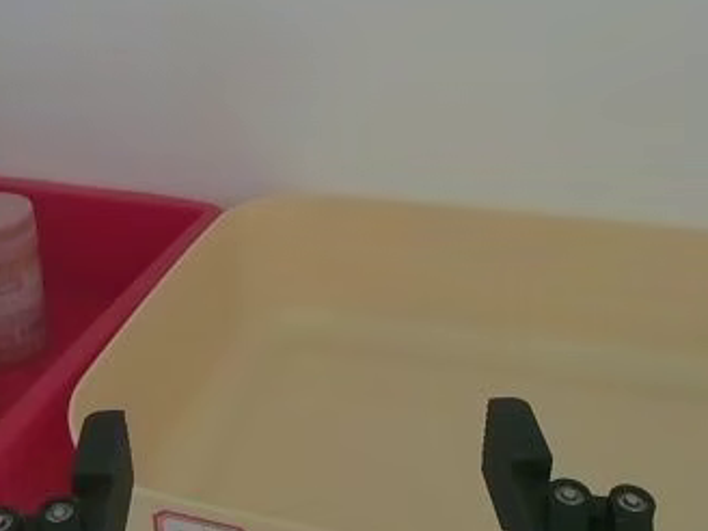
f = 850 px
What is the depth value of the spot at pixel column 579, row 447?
0.401 m

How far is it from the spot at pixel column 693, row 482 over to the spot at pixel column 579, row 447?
0.049 m

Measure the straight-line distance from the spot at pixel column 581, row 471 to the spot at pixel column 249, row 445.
0.149 m

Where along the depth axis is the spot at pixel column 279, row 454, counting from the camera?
0.387 m

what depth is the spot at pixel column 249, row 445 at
0.391 m

